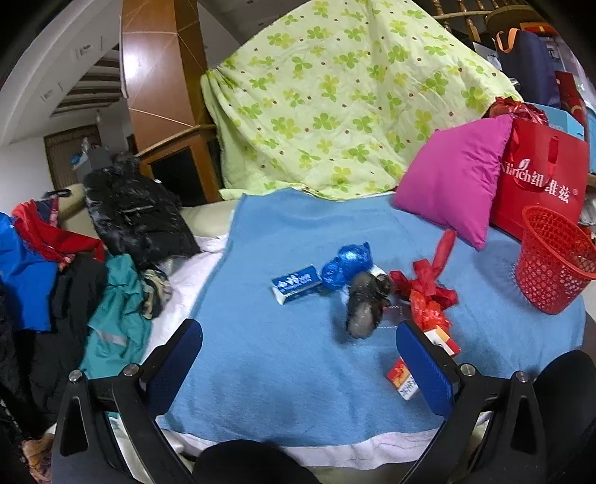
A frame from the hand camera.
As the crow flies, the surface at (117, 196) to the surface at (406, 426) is 41 inches.
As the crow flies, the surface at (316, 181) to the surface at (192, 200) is 24 inches.
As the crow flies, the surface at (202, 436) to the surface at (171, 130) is 45 inches.
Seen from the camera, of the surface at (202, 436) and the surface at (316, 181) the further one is the surface at (316, 181).
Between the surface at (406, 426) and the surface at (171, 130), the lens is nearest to the surface at (406, 426).
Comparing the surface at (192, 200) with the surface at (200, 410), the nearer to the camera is the surface at (200, 410).
